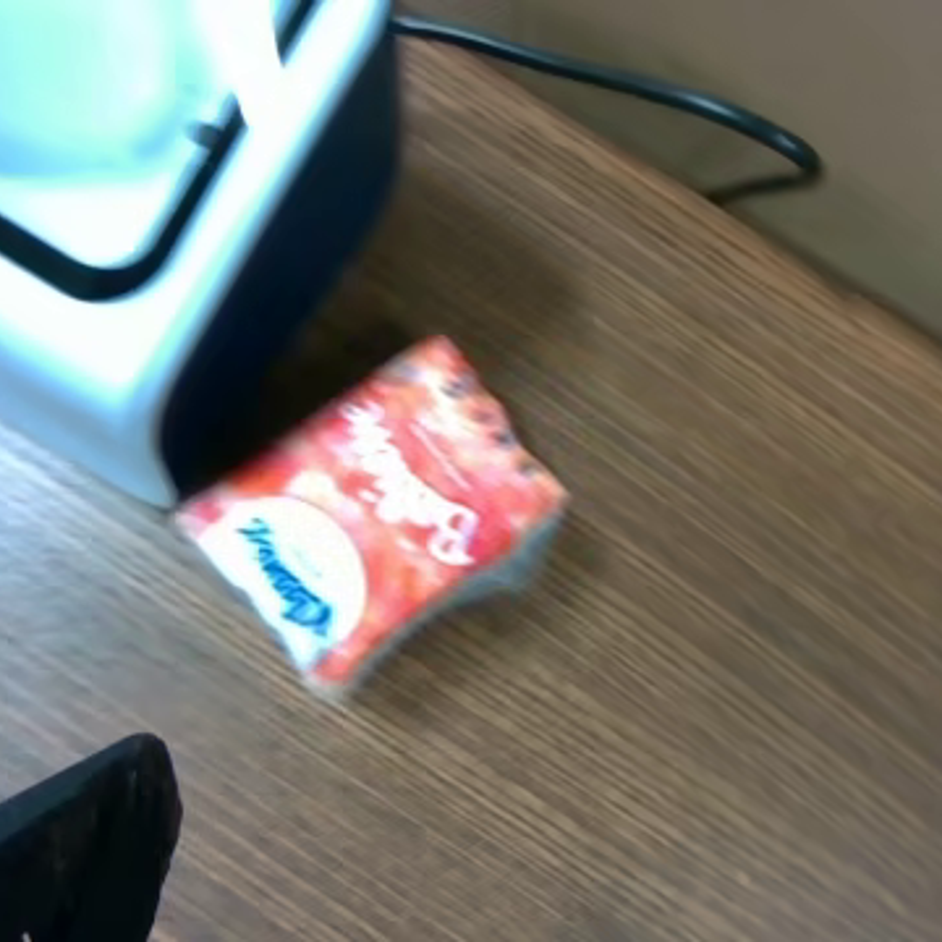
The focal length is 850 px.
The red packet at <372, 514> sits 10 cm from the gripper's fingertips.
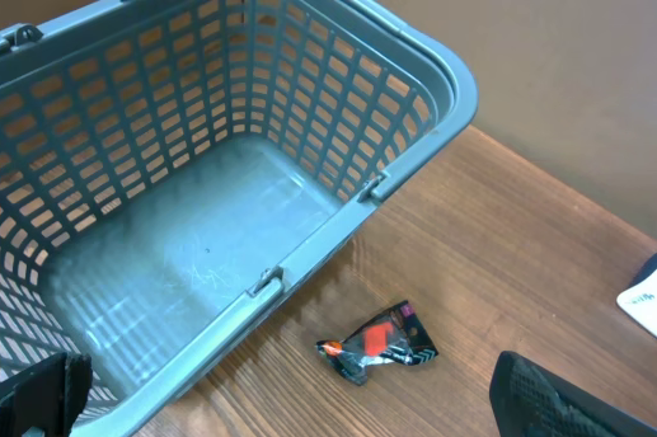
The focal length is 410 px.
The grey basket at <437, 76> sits 34 cm from the gripper's fingertips.
